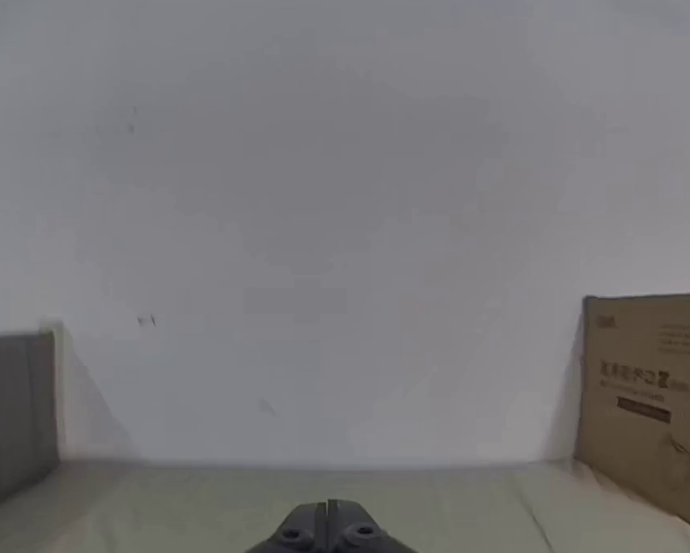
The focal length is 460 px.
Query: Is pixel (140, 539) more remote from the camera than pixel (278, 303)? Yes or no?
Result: no
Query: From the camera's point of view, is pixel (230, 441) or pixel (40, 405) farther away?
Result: It would be pixel (230, 441).
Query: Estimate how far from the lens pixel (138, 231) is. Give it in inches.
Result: 46.1 in.
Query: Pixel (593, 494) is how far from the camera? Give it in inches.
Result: Depth: 36.4 in.
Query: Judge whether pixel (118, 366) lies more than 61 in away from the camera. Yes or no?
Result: no
